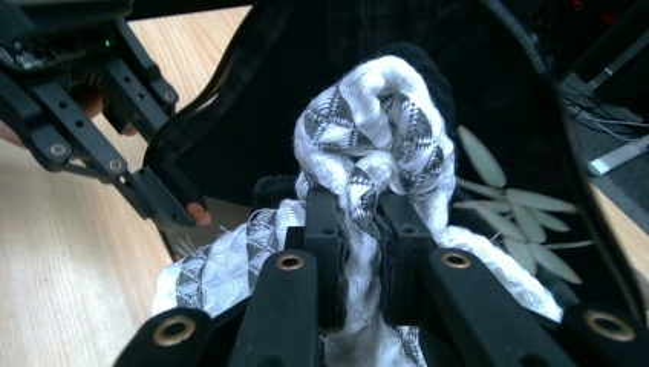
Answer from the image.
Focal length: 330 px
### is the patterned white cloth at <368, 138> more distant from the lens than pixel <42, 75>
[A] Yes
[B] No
B

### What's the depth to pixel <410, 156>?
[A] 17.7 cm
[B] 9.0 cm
B

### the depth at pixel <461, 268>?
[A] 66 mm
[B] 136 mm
A

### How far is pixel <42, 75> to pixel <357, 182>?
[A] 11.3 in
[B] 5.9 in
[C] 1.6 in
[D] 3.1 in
B

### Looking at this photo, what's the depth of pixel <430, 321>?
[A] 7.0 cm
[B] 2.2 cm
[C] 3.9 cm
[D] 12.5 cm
A

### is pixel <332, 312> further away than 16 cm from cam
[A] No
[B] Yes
A

